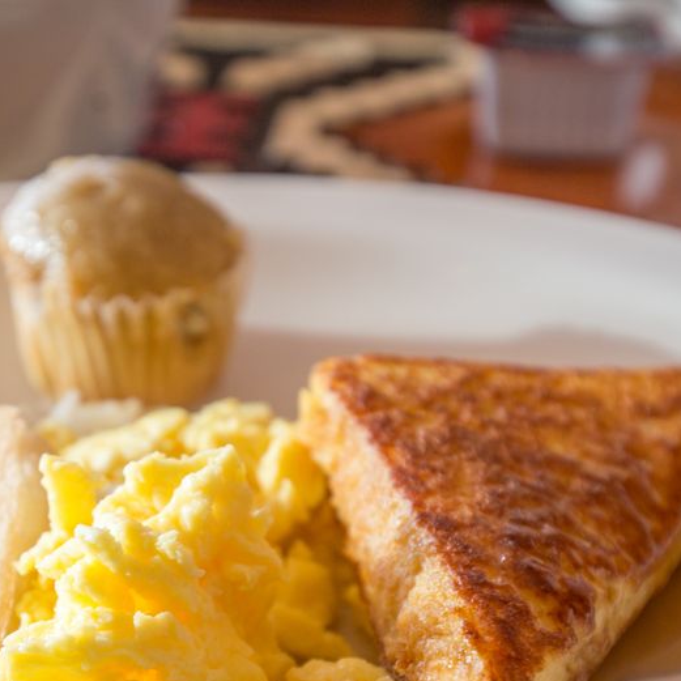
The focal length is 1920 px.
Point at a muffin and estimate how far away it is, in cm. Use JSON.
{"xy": [120, 280], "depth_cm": 41.4}
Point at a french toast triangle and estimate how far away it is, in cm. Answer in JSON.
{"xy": [520, 526], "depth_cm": 32.3}
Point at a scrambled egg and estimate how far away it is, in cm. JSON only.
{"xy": [177, 673], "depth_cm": 28.9}
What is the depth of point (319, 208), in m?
0.467
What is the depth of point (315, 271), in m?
0.456
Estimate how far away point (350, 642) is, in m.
0.342
